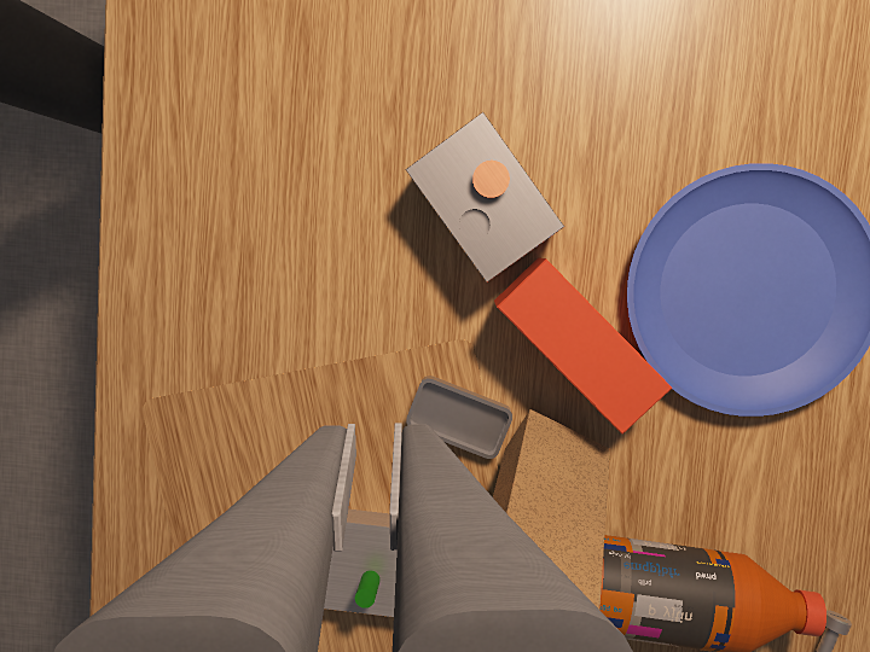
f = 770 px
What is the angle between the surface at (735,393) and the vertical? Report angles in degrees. Approx. 60°
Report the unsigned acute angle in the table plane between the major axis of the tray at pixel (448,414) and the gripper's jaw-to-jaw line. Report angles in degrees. Approx. 22°
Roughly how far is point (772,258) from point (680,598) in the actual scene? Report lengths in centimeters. Approx. 25 cm
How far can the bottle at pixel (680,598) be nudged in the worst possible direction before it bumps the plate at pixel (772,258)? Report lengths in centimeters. Approx. 10 cm
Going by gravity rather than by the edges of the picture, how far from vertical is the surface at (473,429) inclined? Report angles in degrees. Approx. 90°
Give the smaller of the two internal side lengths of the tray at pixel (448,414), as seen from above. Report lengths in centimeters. Approx. 3 cm
